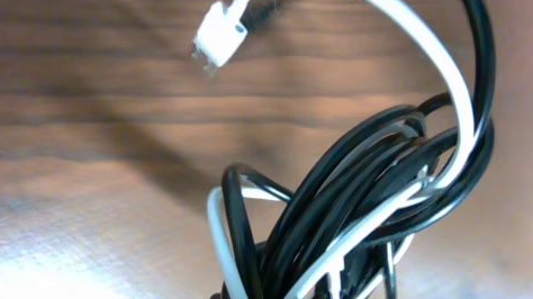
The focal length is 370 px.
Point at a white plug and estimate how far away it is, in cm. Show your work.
Position in the image: (223, 34)
Opposite edges: (200, 23), (232, 55)
Apparent size = √((232 − 200)² + (55 − 23)²) = 45 px
Actual size ≈ 2.3 cm
Distance from the camera = focal length × actual size / apparent size = 370 × 2.3 / 45 = 18.9 cm
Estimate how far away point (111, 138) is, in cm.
16.6
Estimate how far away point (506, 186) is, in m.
0.41
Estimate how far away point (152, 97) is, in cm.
17.5
